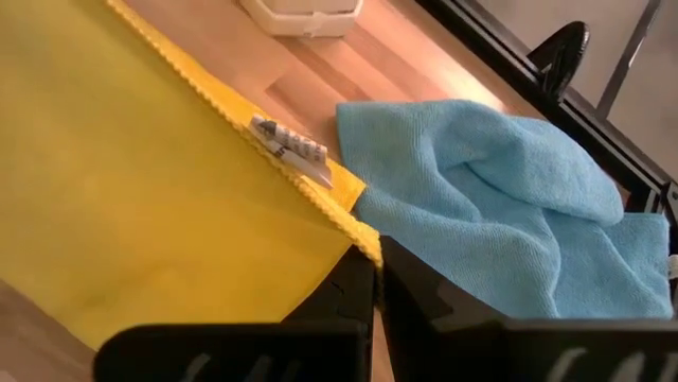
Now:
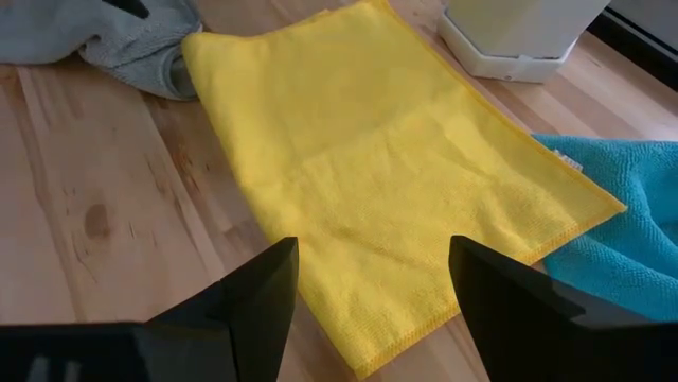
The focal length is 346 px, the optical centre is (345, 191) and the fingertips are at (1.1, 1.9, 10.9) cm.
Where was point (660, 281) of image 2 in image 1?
[450, 228]
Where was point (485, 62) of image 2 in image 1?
[280, 21]
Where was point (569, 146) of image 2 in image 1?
[372, 114]
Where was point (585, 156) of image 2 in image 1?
[386, 123]
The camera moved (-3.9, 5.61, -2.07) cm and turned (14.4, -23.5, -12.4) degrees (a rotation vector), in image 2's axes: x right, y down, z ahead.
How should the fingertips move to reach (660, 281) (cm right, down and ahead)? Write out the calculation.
Match in image 1: (450, 228)
Lens distortion: small
With the camera's turn undone = (450, 228) rotated by (-14.4, 23.5, 12.4) degrees = (630, 393)
Disparity in y = 393 - 281 = 112 px
Pixels from centre = 393 - 191 = 202 px
Depth = (focal length × move down - pixels from centre × move ahead) / disparity = (346 × 5.61 - 202 × (-2.07)) / 112 = (1941.06 - (-418.14)) / 112 = 2359.2 / 112 = 21.1 cm
Right of the camera ≈ 19.5 cm
Down from the camera ≈ 5.6 cm
Offset = (right, down, depth) - fingertips = (19.5, 5.6, 21.1) - (1.1, 1.9, 10.9) = (18.4, 3.7, 10.2) cm
Between the fingers? no
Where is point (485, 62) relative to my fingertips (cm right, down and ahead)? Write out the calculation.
Match in image 1: (280, 21)
Lens distortion: small
With the camera's turn undone = (280, 21) rotated by (-14.4, 23.5, 12.4) degrees = (450, 122)
Disparity in y = 122 - 62 = 60 px
Pixels from centre = 122 - 191 = -69 px
Depth = (focal length × move down - pixels from centre × move ahead) / disparity = (346 × 5.61 - (-69) × (-2.07)) / 60 = (1941.06 - 142.83) / 60 = 1798.23 / 60 = 30.0 cm
Right of the camera ≈ 12.3 cm
Down from the camera ≈ -11.3 cm
Offset = (right, down, depth) - fingertips = (12.3, -11.3, 30.0) - (1.1, 1.9, 10.9) = (11.2, -13.2, 19.1) cm
Between the fingers? no
